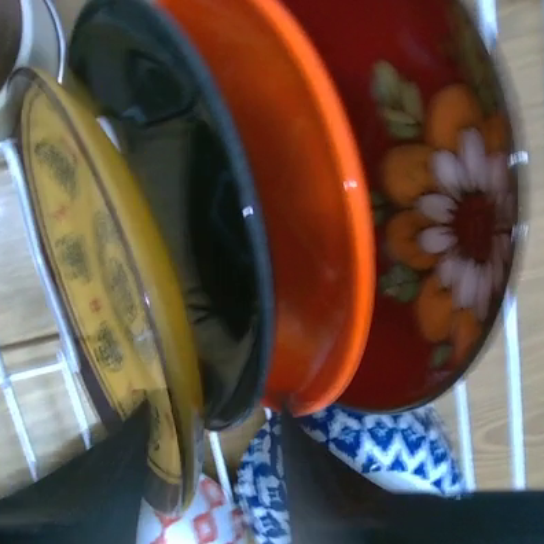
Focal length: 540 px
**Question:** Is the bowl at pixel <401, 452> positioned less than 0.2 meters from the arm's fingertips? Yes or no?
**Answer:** yes

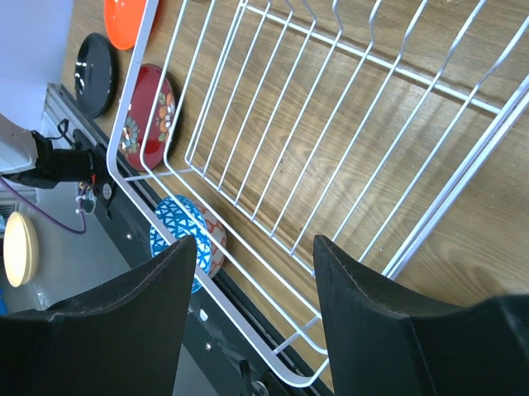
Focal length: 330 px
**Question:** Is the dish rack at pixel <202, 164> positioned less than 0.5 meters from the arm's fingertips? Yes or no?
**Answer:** yes

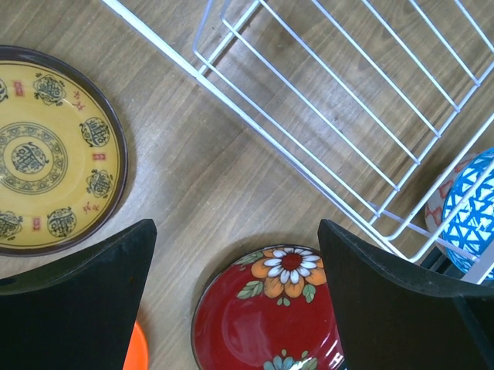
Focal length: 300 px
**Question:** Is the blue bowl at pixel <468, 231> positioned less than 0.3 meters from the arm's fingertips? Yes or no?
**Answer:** yes

